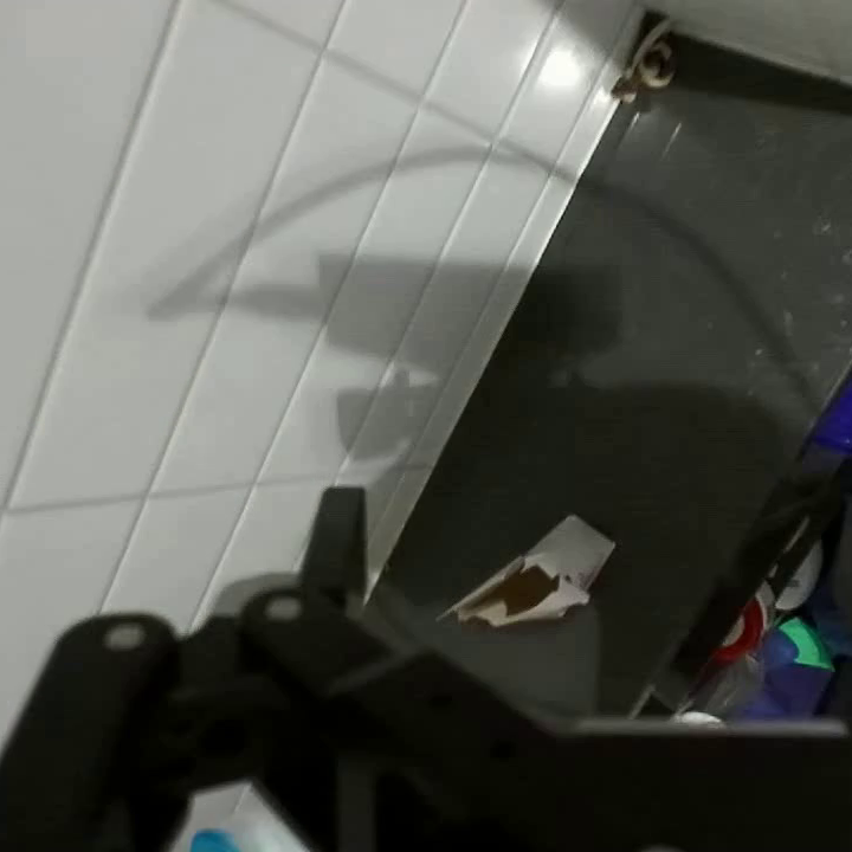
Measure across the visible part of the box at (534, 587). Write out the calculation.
Actual size ≈ 4.4 cm
Opposite edges: (514, 561), (558, 618)
Size in the image = √((558 − 514)² + (618 − 561)²) = 72 px
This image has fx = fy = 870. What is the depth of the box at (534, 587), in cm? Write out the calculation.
Depth = focal length × actual size ÷ size in the image = 870 × 4.4 ÷ 72 = 53.2 cm
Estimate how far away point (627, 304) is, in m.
0.566
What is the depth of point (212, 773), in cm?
11.3
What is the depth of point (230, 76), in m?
0.344
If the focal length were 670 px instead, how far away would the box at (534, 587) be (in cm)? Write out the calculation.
Depth = focal length × actual size ÷ size in the image = 670 × 4.4 ÷ 72 = 40.9 cm
